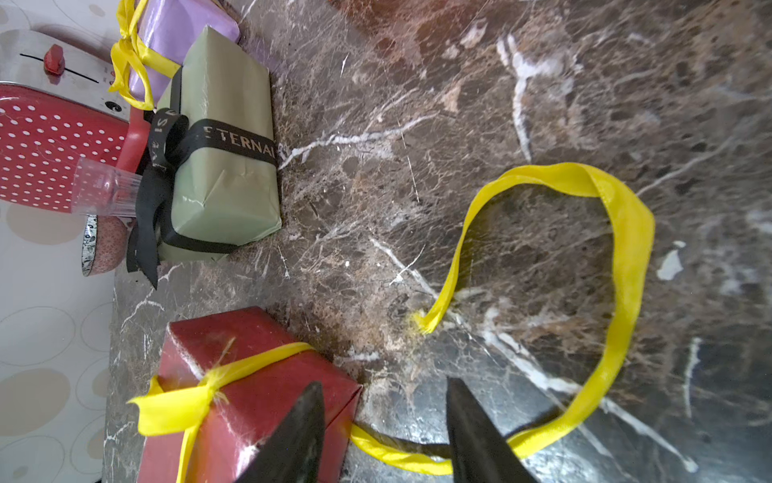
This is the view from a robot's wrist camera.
(1) In the image seen by the wrist camera, must the arm shift upward or downward to aim at the yellow ribbon at (626, 259)?
Solution: up
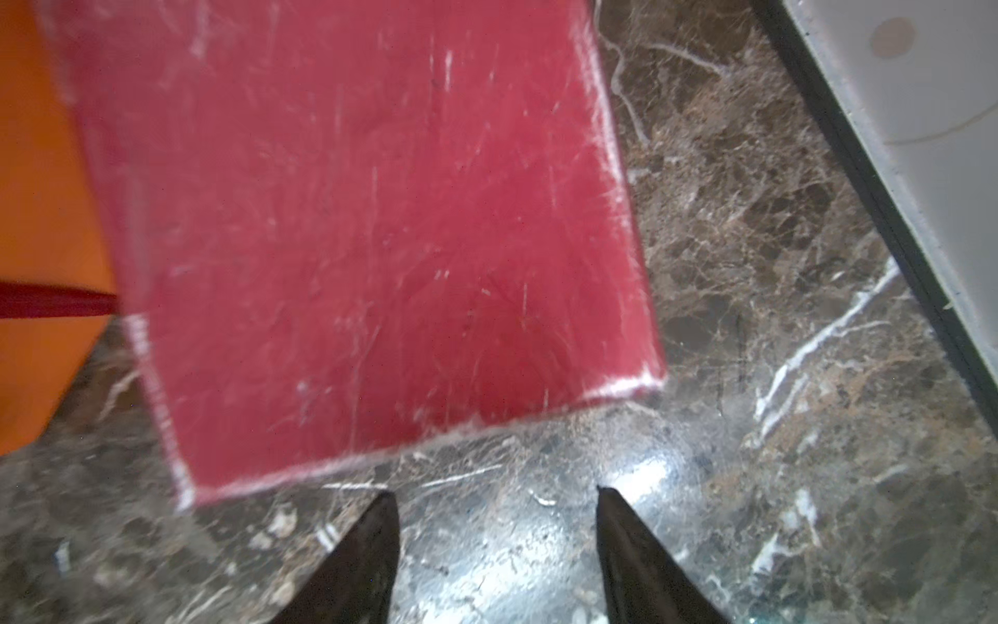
(2) In the image seen by the wrist camera, must the arm shift upward or downward to aim at the dark red box at (367, 232)?
Solution: up
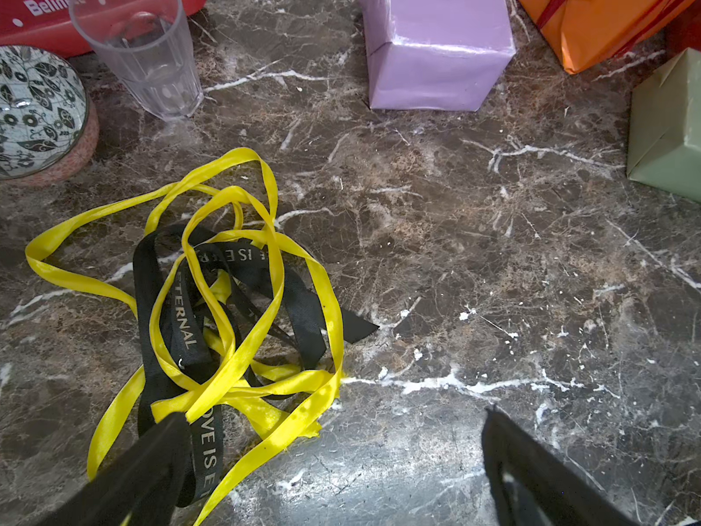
(3) In the image seen by the wrist camera, must the arm shift upward or downward to aim at the patterned bowl at (4, 115)?
Solution: up
